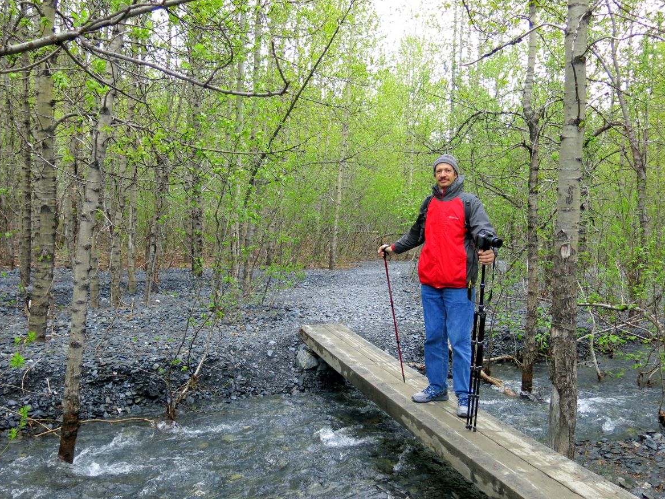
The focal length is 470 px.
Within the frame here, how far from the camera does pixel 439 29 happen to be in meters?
20.3

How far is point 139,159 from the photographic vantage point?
4.93 m

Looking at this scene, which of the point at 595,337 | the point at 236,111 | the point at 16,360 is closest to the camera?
the point at 16,360

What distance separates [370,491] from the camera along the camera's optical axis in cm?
421

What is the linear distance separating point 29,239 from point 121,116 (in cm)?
318

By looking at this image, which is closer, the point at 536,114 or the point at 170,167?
the point at 170,167

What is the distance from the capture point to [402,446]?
5.19 meters

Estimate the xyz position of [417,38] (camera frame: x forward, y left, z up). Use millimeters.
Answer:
(21405, -3872, 9552)

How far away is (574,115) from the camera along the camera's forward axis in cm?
377

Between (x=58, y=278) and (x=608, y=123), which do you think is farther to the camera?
(x=58, y=278)

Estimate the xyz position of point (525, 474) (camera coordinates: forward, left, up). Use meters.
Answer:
(3.18, -1.31, -1.52)

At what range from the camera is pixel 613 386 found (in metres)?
7.25

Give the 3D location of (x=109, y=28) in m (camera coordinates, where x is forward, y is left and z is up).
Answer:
(6.68, 3.16, 3.13)

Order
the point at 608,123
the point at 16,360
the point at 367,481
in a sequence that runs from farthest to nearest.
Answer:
the point at 608,123 > the point at 367,481 > the point at 16,360

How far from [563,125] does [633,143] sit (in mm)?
4499

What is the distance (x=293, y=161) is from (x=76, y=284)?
4467 mm

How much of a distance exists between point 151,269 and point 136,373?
3357 millimetres

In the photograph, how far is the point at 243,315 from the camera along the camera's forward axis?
9431 mm

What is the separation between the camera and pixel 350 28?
15.8 meters

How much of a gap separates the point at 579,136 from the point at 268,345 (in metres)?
5.55

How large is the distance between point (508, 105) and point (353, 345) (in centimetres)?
1098

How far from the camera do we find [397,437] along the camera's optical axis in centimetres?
543

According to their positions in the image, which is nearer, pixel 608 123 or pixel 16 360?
pixel 16 360
